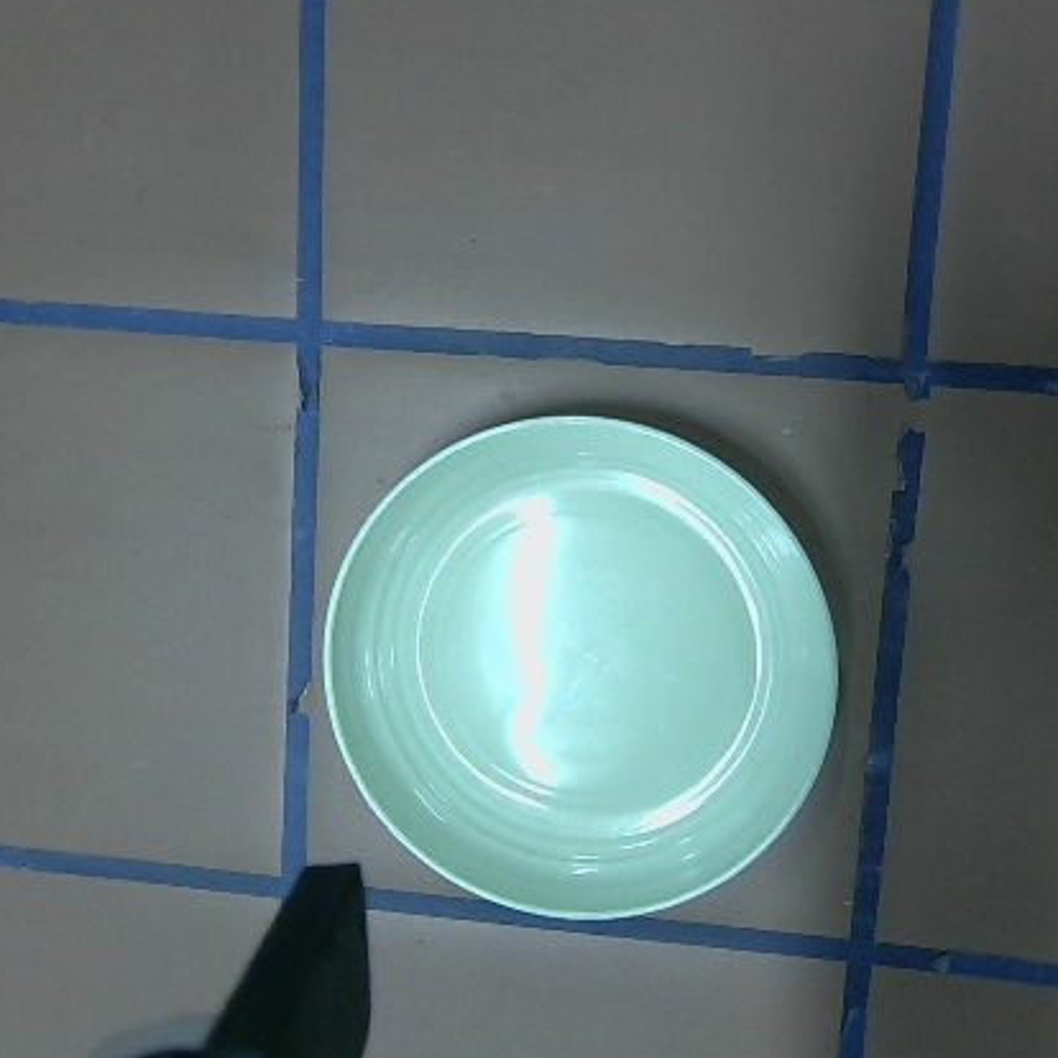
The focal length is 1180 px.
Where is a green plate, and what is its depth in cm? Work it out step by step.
Location: (583, 663)
Edge pixels: (323, 668), (836, 668)
Apparent span = 836 - 323 = 513 px
Real span ≈ 20.5 cm
Distance from the camera = focal length · real span / apparent span = 1180 · 20.5 / 513 = 47.2 cm
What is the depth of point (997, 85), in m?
0.440
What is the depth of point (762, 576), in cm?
46.6
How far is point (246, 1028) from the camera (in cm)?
11.4
